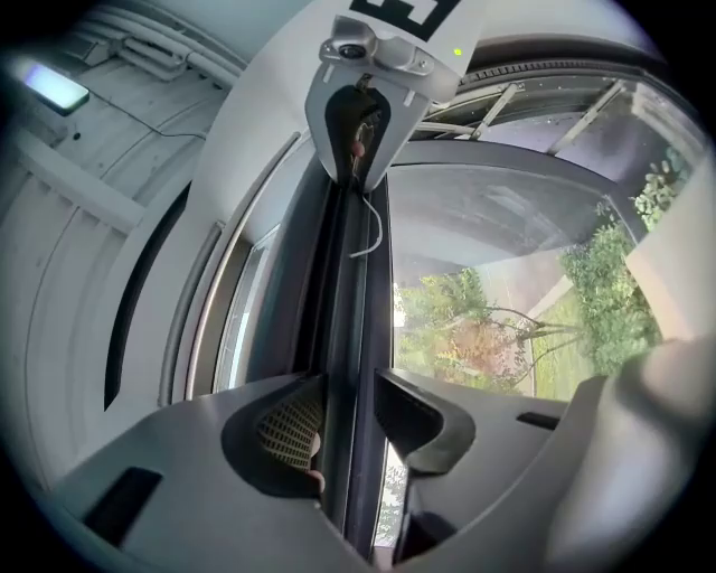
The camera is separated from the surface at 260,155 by 353 millimeters.
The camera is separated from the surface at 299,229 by 131 millimeters.
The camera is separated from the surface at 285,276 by 117 millimeters.
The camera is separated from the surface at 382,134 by 109 millimeters.
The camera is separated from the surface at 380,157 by 122 millimeters.
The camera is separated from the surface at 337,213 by 148 millimeters.
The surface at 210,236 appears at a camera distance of 546 millimeters.
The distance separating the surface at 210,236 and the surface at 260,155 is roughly 410 millimeters.
